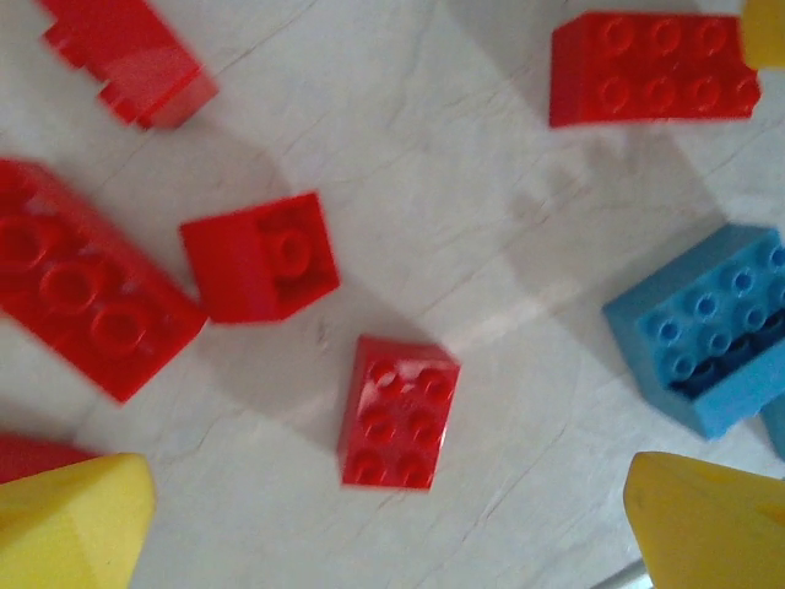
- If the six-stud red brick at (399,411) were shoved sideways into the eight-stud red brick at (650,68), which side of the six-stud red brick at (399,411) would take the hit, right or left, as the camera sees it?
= right
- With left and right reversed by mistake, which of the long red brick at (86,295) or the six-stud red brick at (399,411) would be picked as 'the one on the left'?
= the six-stud red brick
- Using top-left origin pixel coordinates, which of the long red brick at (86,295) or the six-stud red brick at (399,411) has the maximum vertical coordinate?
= the six-stud red brick
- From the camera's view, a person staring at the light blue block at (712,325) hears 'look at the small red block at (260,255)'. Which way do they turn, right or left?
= left
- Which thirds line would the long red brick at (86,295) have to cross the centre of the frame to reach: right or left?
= right
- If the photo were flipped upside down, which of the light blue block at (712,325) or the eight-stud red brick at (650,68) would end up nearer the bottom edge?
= the eight-stud red brick
